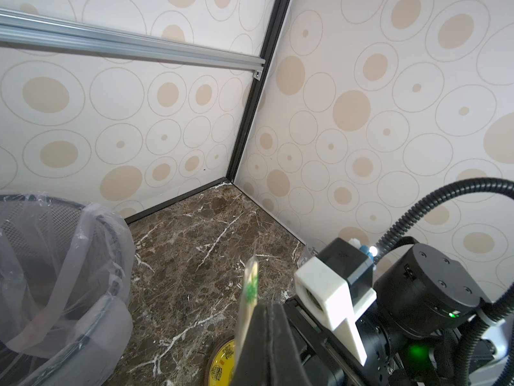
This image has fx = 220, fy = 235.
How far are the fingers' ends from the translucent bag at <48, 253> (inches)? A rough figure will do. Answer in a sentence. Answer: The gap from the gripper tips to the translucent bag at <48, 253> is around 15 in.
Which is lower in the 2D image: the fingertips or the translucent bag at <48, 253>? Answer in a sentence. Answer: In the 2D image, the fingertips appear lower than the translucent bag at <48, 253>.
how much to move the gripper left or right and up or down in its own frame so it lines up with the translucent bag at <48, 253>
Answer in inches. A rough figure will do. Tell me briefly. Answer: It's 13 in to the left and 5 in down.
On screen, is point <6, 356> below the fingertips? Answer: Yes.
